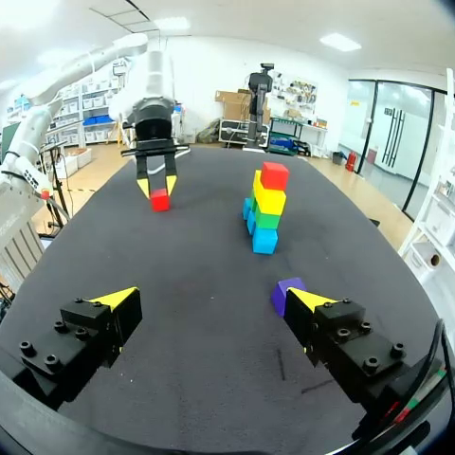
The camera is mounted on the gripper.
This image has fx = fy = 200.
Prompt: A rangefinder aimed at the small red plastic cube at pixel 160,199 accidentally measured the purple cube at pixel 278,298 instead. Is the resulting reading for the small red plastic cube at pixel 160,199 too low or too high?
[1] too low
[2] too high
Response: 1

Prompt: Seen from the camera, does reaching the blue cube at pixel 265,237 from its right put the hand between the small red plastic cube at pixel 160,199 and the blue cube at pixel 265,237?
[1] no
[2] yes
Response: 1

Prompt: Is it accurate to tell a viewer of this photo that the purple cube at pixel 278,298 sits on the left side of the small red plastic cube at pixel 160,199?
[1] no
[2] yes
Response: 1

